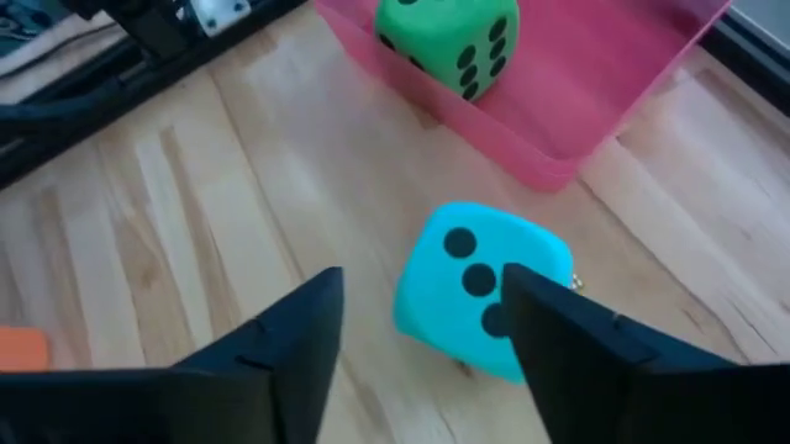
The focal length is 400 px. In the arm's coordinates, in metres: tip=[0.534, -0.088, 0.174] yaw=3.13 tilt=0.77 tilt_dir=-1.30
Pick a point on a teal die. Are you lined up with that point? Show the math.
Teal die: at (485, 289)
Going straight down, the gripper lands at: (466, 327)
Offset right in the picture ≈ 0.011 m
Offset up in the picture ≈ 0.018 m
Picture right, in the arm's axes = (cos(yaw), sin(yaw)) = (cos(3.13), sin(3.13)) = (-1.000, 0.012)
Picture up, in the arm's axes = (-sin(yaw), cos(yaw)) = (-0.012, -1.000)
Move = offset right × picture right + offset up × picture up = 0.011 × (-1.000, 0.012) + 0.018 × (-0.012, -1.000) = (-0.011, -0.018) m
Goal = tip + move = (0.534, -0.088) + (-0.011, -0.018) = (0.523, -0.106) m
Length of the move = √((-0.011)² + (-0.018)²) = 0.021 m
Lined up (within 0.02 m)? 0.021 ≥ 0.02, so no
